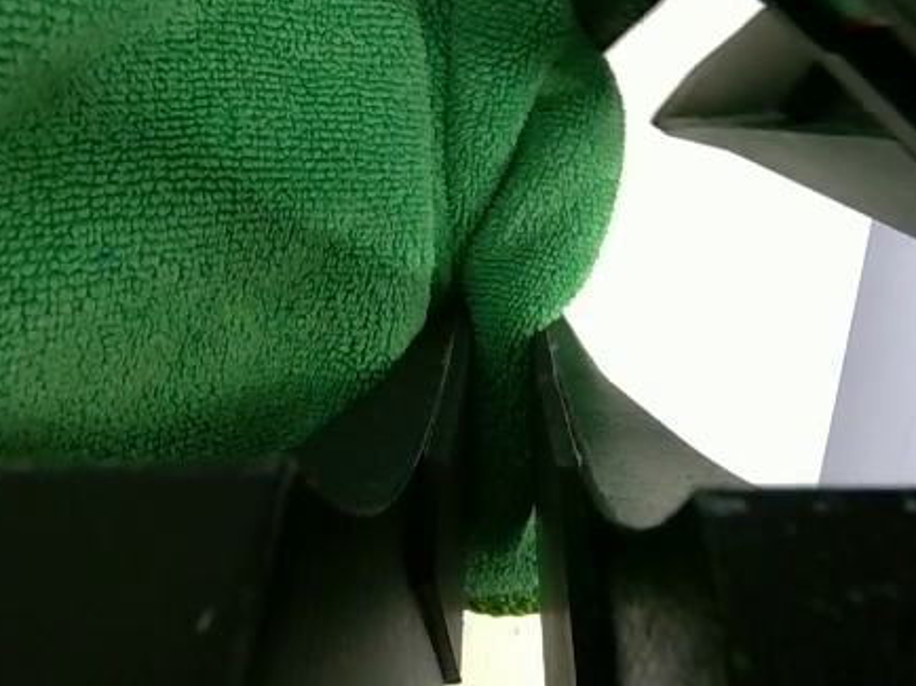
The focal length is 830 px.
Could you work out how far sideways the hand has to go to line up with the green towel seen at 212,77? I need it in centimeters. left by 3.6 cm
